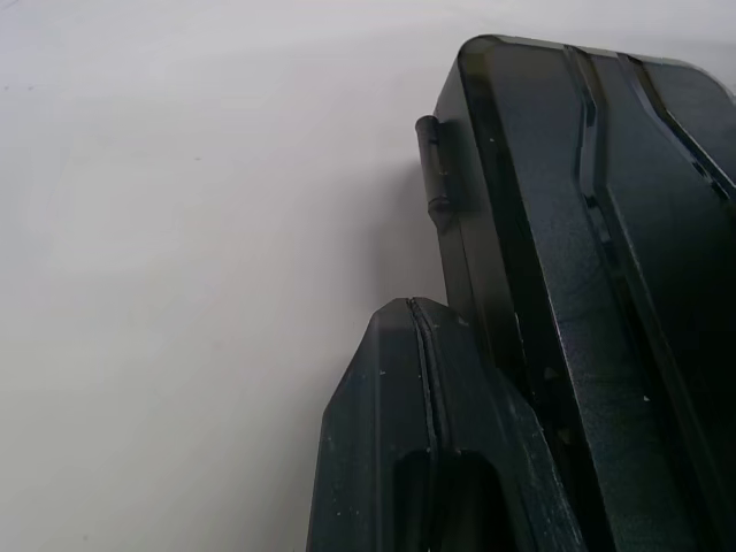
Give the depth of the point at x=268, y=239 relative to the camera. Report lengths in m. approximately 0.113m
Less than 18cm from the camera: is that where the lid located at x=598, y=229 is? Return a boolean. true
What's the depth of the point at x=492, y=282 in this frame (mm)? approximately 83mm
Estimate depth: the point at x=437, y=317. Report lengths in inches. approximately 3.3in
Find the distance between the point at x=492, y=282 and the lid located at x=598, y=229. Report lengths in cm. approximately 2.2cm
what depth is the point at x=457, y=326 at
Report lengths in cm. approximately 8.1cm
